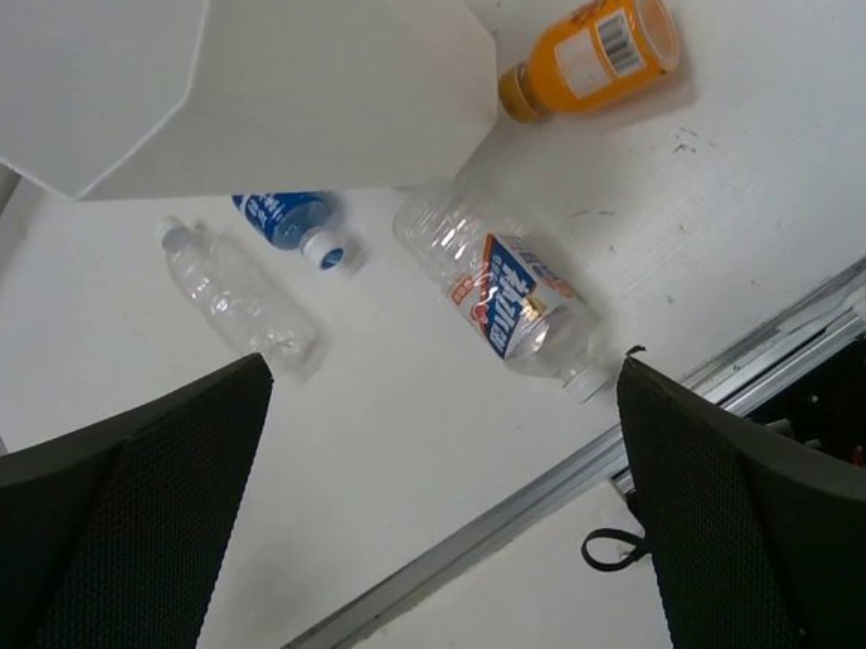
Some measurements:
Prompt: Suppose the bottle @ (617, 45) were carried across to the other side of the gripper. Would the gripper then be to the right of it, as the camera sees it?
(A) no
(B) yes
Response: B

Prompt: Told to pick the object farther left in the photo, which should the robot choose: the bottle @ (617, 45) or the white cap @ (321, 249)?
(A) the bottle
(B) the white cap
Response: B

